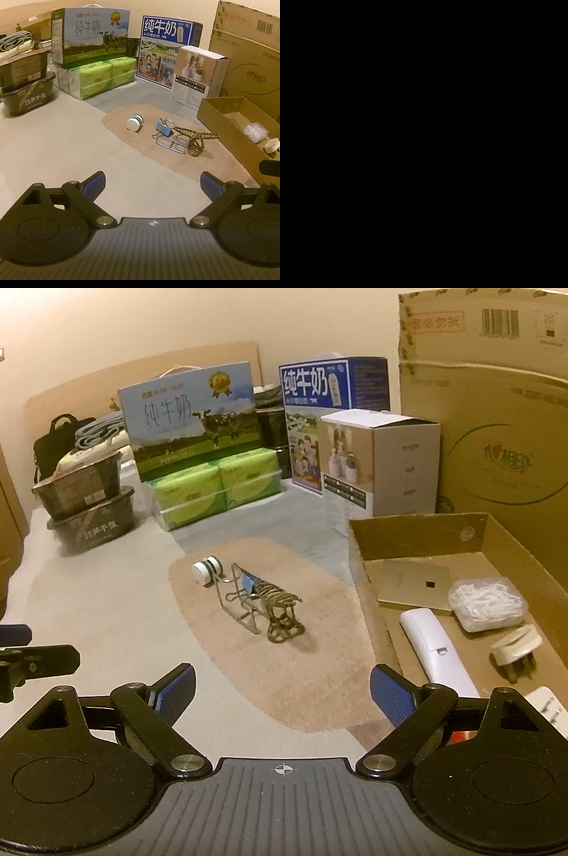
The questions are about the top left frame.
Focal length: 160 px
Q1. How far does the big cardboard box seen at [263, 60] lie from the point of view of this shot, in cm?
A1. The depth is 41.3 centimeters.

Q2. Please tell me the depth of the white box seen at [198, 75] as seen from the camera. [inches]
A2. Close to 17.9 inches.

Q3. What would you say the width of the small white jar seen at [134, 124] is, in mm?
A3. It's about 44 millimeters across.

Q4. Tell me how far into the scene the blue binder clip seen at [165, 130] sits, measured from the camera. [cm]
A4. Roughly 38.9 centimeters.

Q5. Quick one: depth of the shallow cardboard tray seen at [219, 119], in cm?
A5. I'd estimate 38.8 centimeters.

